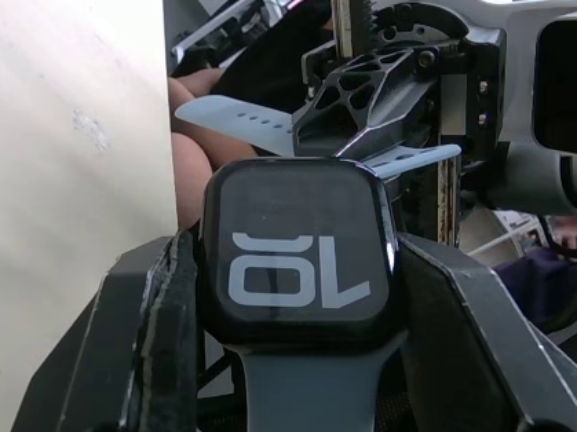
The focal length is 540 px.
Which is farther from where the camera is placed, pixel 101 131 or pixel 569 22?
pixel 101 131

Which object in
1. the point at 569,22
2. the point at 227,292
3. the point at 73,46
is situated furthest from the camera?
the point at 73,46

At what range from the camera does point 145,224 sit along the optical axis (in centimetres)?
26.0

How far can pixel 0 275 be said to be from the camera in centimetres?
15.7

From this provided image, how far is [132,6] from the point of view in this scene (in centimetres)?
43.4

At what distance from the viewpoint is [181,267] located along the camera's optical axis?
84 mm

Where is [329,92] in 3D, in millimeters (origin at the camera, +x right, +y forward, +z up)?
(11, 148, 33)

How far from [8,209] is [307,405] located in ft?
0.442

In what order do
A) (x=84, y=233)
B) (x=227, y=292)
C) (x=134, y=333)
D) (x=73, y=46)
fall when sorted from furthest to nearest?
(x=73, y=46)
(x=84, y=233)
(x=227, y=292)
(x=134, y=333)

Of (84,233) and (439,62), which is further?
(84,233)

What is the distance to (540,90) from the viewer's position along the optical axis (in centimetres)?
16.2

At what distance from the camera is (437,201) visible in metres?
0.152

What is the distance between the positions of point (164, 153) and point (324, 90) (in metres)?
0.203

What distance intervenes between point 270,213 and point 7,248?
0.111 m

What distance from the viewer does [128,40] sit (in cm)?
38.1

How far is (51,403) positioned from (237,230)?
4.4 centimetres

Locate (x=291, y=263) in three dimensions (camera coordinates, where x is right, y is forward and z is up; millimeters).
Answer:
(0, 90, -8)

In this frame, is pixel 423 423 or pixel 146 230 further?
pixel 146 230

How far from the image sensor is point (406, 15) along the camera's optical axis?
0.588 ft

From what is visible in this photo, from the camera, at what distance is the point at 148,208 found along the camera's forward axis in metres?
0.273

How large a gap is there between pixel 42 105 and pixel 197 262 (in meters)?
0.177

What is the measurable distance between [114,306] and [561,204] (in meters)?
0.276

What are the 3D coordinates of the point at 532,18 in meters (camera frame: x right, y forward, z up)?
(0.072, 0.165, 0.059)
